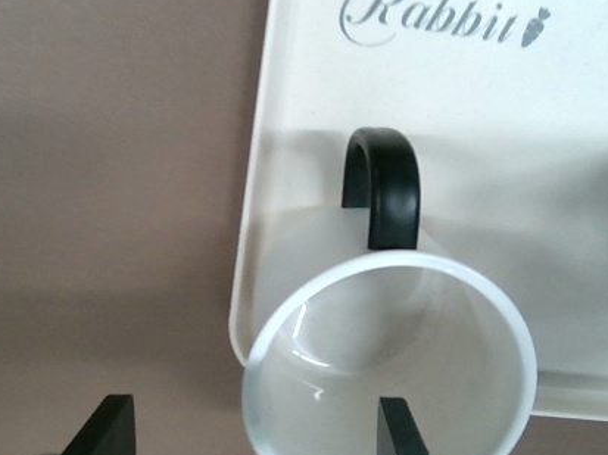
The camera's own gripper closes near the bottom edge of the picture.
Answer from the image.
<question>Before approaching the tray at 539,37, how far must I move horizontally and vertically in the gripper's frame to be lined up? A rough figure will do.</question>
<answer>11 centimeters to the right, then 13 centimeters up.</answer>
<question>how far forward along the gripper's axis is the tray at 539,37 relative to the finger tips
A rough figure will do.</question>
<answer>Approx. 9 centimeters.</answer>
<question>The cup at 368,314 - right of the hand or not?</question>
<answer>Yes.</answer>
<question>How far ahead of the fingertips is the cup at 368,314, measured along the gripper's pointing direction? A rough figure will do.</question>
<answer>Approx. 10 centimeters.</answer>
